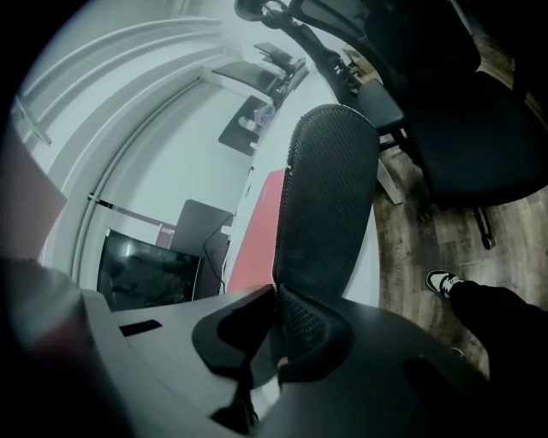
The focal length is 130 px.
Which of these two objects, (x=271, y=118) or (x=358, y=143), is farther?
(x=271, y=118)

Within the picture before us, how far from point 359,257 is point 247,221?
1.331 feet

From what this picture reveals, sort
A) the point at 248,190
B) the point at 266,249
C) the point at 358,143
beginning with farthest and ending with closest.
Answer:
1. the point at 248,190
2. the point at 266,249
3. the point at 358,143

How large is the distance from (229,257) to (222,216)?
0.205 m

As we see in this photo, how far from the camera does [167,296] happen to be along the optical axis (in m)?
0.317

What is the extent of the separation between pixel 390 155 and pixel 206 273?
1.376 metres

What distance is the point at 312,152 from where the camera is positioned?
3.93 inches

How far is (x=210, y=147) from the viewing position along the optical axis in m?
0.960

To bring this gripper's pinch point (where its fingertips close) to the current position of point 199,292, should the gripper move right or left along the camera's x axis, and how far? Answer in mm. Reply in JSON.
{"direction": "left", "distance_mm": 308}

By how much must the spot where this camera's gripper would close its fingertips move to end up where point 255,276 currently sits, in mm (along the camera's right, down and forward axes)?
(-38, 67, 160)

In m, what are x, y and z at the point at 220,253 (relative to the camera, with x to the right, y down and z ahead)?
(-0.260, 0.150, 0.567)

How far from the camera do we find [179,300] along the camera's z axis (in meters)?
0.335

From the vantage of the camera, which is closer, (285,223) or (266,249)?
(285,223)

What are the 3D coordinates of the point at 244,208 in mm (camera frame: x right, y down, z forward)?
(-142, -57, 567)

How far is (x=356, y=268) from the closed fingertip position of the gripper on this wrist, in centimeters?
8.8

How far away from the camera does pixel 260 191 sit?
0.435 m

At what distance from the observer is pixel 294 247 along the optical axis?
109mm

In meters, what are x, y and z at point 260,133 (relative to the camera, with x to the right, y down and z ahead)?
(-0.111, -0.619, 0.808)

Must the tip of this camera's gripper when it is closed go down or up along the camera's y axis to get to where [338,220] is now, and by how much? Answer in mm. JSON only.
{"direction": "up", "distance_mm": 54}

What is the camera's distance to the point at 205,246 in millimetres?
531

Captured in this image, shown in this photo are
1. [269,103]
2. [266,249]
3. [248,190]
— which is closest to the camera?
[266,249]

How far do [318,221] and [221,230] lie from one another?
22.52 inches

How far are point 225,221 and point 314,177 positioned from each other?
1.894 ft

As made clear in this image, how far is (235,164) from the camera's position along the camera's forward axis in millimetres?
1032

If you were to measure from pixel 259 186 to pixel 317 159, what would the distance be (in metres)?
0.379

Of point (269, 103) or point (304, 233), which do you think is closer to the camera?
point (304, 233)

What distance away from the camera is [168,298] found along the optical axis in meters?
0.316
